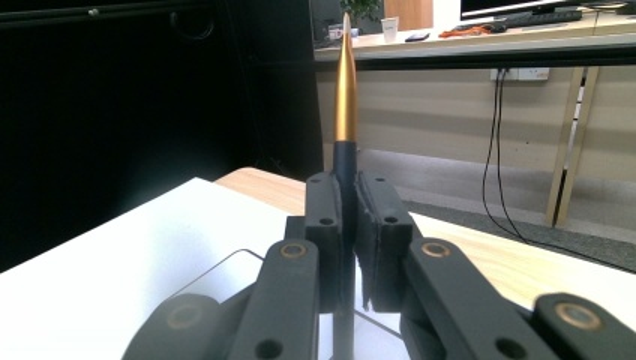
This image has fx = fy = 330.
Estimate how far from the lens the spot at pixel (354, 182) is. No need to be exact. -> Around 10cm
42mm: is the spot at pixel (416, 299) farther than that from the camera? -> Yes
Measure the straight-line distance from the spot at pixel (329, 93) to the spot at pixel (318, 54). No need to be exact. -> Around 30cm
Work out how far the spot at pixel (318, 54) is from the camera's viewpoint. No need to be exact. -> Around 133cm
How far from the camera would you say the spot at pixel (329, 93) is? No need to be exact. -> Around 161cm
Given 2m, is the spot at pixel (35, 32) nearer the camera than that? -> Yes
